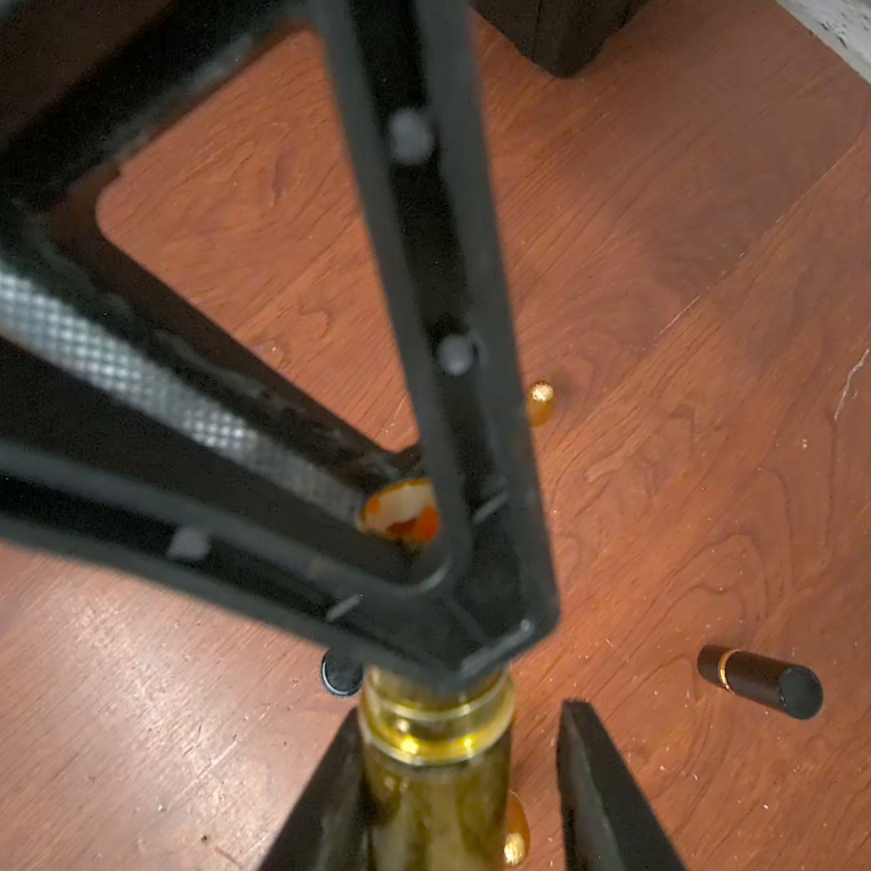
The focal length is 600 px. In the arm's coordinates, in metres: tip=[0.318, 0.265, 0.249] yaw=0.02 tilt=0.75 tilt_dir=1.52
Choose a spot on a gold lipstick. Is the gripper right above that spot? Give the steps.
Gold lipstick: pixel (440, 811)
Spot straight below the gripper: (483, 745)
Offset right in the picture ≈ -0.007 m
Offset up in the picture ≈ -0.002 m
Picture right, in the arm's axes = (cos(yaw), sin(yaw)) = (cos(0.02), sin(0.02)) = (1.000, 0.020)
Picture up, in the arm's axes = (-sin(yaw), cos(yaw)) = (-0.020, 1.000)
Move = offset right × picture right + offset up × picture up = -0.007 × (1.000, 0.020) + (-0.002) × (-0.020, 1.000) = (-0.007, -0.002) m
New position = tip + move = (0.318, 0.265) + (-0.007, -0.002) = (0.311, 0.263) m
Length of the move = √((-0.007)² + (-0.002)²) = 0.007 m
Lined up (within 0.02 m)? 0.007 < 0.02, so yes
